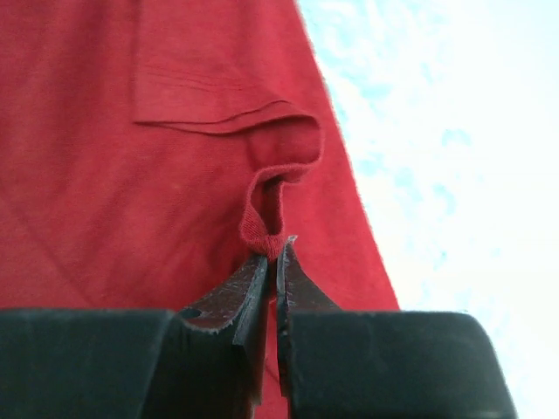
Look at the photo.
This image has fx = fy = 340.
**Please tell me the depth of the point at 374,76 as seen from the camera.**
253 millimeters

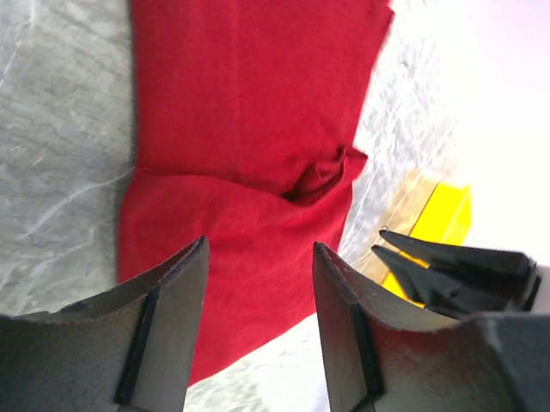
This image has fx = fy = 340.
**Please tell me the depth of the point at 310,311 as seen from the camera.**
407 millimeters

